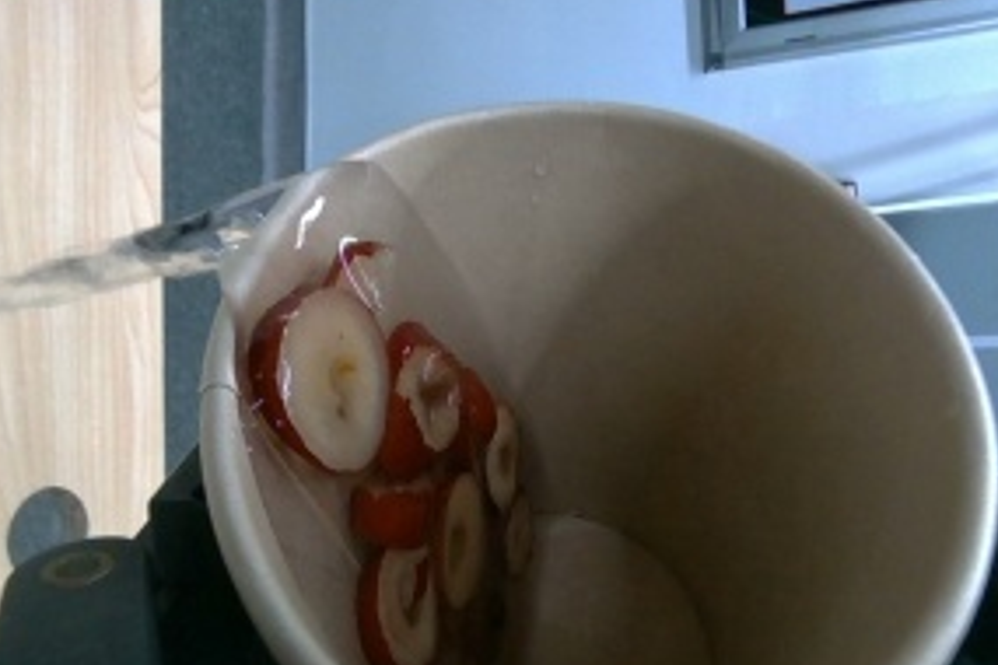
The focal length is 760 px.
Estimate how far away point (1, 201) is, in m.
0.377
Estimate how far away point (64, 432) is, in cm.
40.7
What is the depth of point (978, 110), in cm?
129.6
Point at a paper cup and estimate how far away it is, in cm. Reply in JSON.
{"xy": [625, 456], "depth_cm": 14.3}
